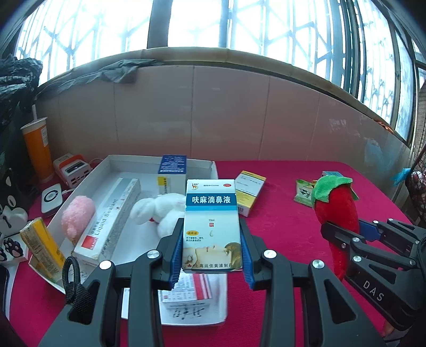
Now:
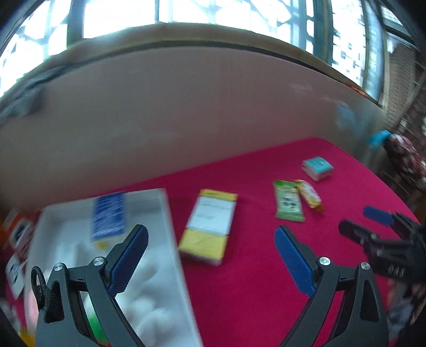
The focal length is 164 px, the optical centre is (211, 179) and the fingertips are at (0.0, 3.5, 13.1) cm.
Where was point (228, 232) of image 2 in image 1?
[257, 196]
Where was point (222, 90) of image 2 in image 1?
[267, 108]
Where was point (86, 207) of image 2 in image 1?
[145, 163]
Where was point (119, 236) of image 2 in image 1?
[181, 175]
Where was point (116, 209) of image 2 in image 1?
[179, 162]
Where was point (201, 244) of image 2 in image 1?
[237, 197]
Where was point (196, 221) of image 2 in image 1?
[236, 184]
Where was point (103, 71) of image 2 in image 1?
[183, 73]
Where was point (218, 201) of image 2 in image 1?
[253, 178]
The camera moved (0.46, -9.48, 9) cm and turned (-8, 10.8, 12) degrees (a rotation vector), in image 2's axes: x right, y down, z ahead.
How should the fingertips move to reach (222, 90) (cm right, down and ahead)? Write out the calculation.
In image 1: (267, 108)
Lens distortion: too large to triangulate
Depth by eye ~ 28.4 cm
Right of the camera ~ 2.0 cm
Down from the camera ~ -17.3 cm
Offset = (right, down, depth) - fingertips = (2.0, -17.3, 28.4) - (0.0, 3.5, 13.1) = (2.0, -20.8, 15.3) cm
Between the fingers? no
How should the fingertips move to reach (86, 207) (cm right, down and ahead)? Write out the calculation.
In image 1: (145, 163)
Lens distortion: too large to triangulate
Depth by eye ~ 21.7 cm
Right of the camera ~ -21.5 cm
Down from the camera ~ 4.7 cm
Offset = (right, down, depth) - fingertips = (-21.5, 4.7, 21.7) - (0.0, 3.5, 13.1) = (-21.5, 1.2, 8.6) cm
Between the fingers? no
